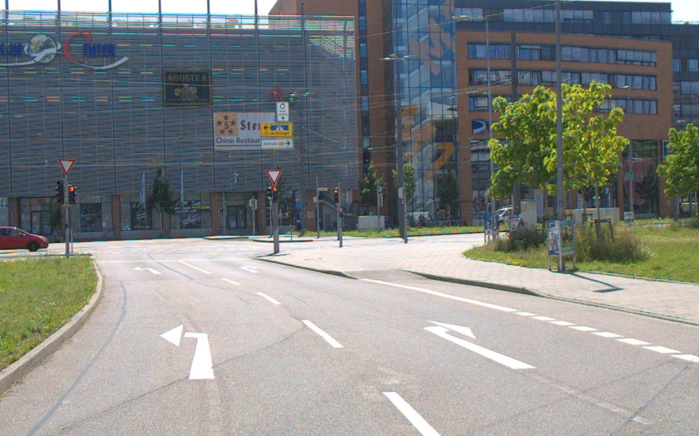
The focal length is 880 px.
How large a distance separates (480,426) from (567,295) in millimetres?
11881

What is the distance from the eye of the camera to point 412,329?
12.6m

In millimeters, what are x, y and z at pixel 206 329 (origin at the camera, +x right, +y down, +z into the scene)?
(-2117, 1573, 12973)

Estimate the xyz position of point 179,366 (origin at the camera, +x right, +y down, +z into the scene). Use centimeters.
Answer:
(-184, 154, 948)

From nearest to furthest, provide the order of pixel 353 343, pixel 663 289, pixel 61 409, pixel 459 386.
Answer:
pixel 61 409, pixel 459 386, pixel 353 343, pixel 663 289

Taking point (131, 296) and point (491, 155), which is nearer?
point (131, 296)

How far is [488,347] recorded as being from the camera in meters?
10.7

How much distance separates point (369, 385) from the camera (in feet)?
27.4

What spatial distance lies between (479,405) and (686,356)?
12.2 ft

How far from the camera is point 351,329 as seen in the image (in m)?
12.8

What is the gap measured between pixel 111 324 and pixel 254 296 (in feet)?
18.6

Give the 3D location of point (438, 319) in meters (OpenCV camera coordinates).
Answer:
(1.43, 1.55, 14.20)

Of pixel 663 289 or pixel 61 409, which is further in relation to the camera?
pixel 663 289

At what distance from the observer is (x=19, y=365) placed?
8898mm

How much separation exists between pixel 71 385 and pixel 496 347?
16.7 ft

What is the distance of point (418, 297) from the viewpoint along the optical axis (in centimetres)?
1810

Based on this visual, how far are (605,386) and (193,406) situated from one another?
3.76 metres

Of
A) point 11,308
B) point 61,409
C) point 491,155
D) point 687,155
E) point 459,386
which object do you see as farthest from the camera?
point 687,155

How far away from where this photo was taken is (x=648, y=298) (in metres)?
16.1

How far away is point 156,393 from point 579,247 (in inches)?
750

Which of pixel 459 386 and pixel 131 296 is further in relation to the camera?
pixel 131 296

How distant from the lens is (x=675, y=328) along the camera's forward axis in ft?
41.5

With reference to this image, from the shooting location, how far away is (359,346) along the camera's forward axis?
36.3 feet
